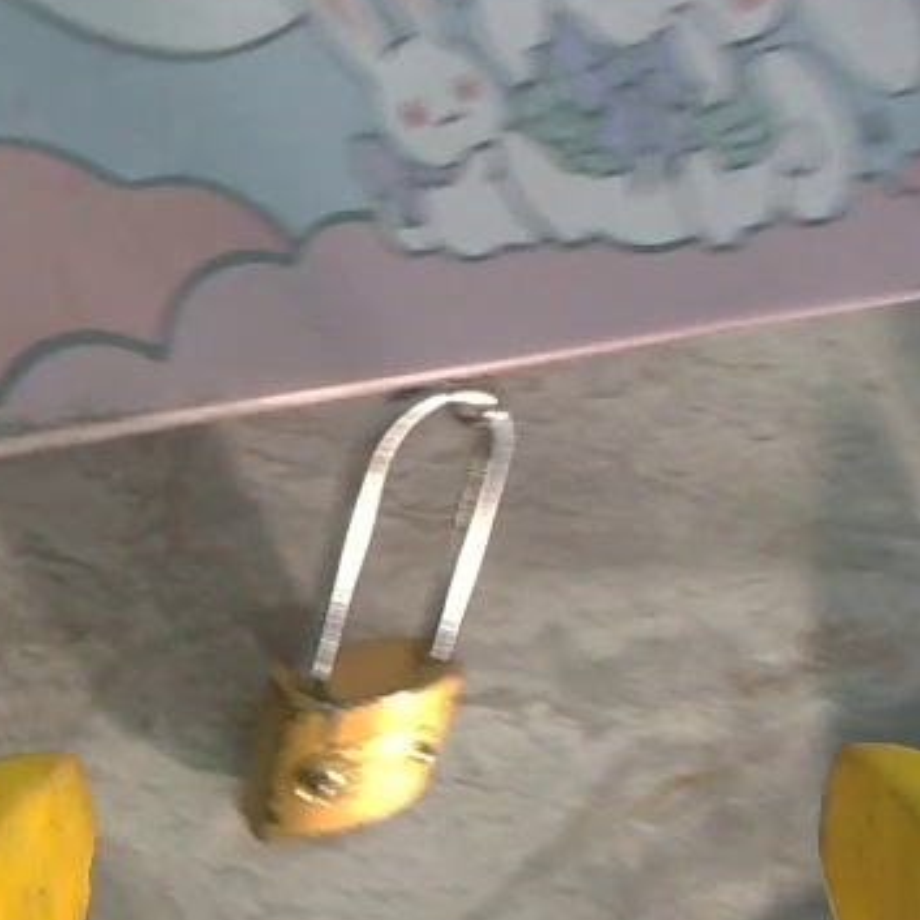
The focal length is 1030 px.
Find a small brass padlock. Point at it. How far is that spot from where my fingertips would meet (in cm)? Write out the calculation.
Where the fingertips would meet: pixel (451, 806), depth ≈ 9.3 cm
Small brass padlock: pixel (353, 746), depth ≈ 14.5 cm
Ahead = object depth - fingertip depth = 14.5 - 9.3 = 5.2 cm
Right of the fingertips ≈ -1.3 cm
Down from the fingertips ≈ 1.1 cm
Total distance = sqrt(ahead^2 + right^2 + down^2) = sqrt(5.2^2 + (-1.3)^2 + 1.1^2) = 5.5 cm
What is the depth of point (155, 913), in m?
0.15
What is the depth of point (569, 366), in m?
0.20
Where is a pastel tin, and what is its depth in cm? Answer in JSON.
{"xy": [376, 84], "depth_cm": 8.5}
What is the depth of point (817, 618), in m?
0.24
